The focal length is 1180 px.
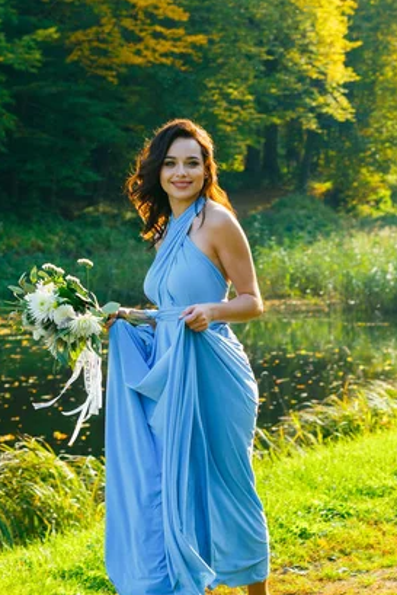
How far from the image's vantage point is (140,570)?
13.9ft

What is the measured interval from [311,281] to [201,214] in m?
17.0

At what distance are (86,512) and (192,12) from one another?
2112cm

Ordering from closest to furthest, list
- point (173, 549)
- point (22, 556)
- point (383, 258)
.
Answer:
1. point (173, 549)
2. point (22, 556)
3. point (383, 258)

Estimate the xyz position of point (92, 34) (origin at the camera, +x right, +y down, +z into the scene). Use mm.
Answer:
(-2252, -5587, 24748)

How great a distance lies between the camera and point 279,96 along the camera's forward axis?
30.7 metres

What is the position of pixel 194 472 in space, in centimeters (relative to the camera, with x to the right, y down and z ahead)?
(-2, 64, 431)

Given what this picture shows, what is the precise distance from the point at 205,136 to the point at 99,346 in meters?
0.93

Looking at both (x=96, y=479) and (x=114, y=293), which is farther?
(x=114, y=293)

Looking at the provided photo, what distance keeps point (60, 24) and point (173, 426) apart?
22349mm

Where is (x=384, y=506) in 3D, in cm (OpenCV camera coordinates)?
(103, 115, 656)

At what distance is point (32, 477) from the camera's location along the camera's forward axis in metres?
7.77

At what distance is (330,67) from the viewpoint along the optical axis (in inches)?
1150

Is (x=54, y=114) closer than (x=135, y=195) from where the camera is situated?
No

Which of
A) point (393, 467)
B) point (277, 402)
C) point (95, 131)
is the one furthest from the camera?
point (95, 131)

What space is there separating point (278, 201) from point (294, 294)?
8651mm

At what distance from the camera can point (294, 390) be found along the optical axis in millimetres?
13050

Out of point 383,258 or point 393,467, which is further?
point 383,258

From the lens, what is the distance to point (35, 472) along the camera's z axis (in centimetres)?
781

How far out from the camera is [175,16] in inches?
963

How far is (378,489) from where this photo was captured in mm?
6879

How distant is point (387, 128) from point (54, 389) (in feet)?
71.9

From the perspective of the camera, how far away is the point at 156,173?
4652 mm
